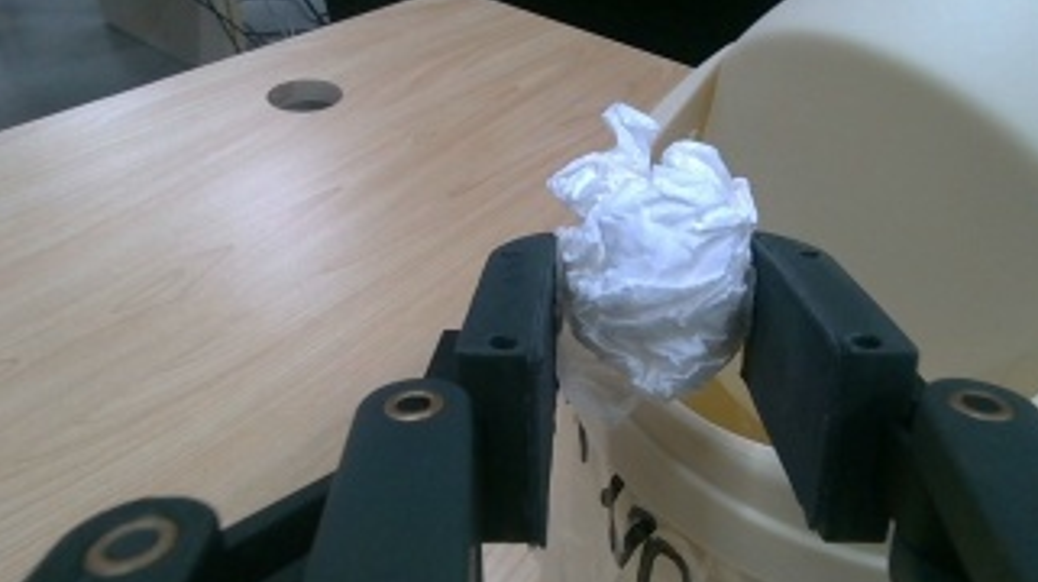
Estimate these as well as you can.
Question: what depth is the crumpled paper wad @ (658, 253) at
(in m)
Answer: 0.096 metres, roughly.

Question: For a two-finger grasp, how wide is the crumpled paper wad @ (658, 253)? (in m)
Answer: Approximately 0.036 metres.

